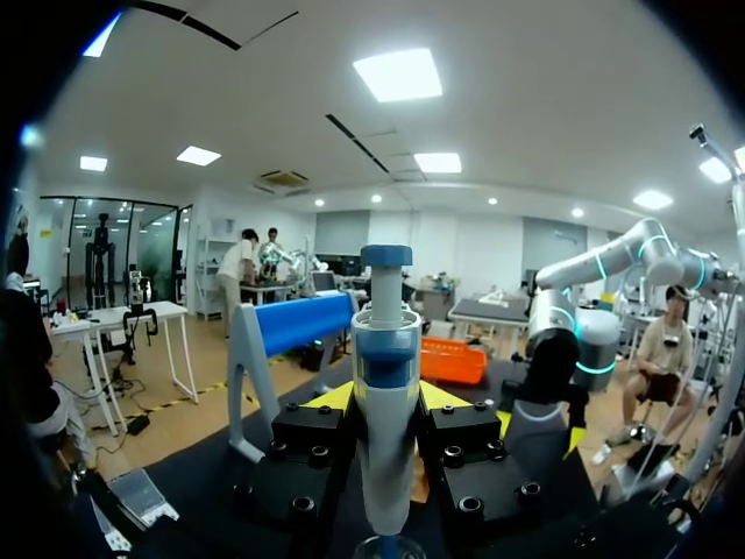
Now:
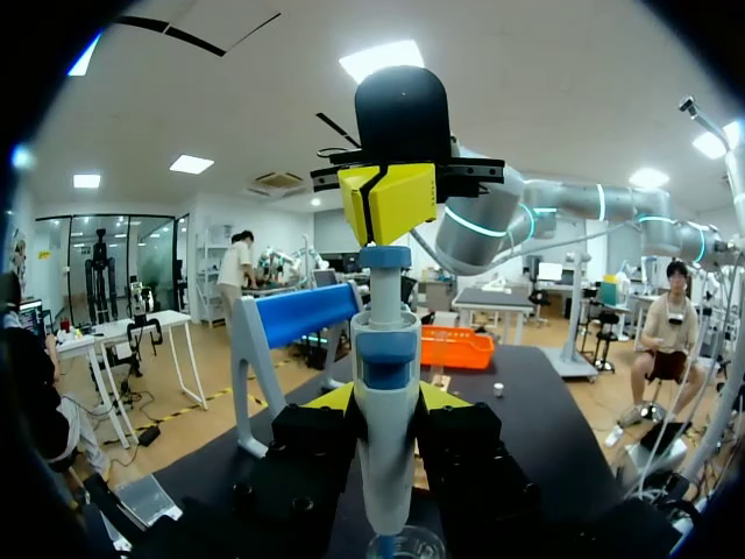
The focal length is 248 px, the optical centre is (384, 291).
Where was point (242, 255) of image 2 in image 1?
[244, 251]
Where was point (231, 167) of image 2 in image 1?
[237, 161]
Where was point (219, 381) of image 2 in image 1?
[211, 375]
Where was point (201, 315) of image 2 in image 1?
[198, 307]
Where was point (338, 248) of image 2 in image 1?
[338, 250]
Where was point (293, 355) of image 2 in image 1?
[287, 355]
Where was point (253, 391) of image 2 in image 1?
[246, 389]
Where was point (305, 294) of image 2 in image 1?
[303, 302]
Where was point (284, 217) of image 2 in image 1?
[287, 215]
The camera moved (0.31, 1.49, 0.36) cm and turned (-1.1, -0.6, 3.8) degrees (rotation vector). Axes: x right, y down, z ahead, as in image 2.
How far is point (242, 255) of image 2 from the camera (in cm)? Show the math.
Same point in image 1: (244, 251)
Lens distortion: too large to triangulate
Depth by eye ≈ 270.8 cm
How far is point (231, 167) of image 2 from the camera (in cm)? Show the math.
Same point in image 1: (237, 161)
Lens distortion: too large to triangulate
Depth by eye ≈ 287.3 cm
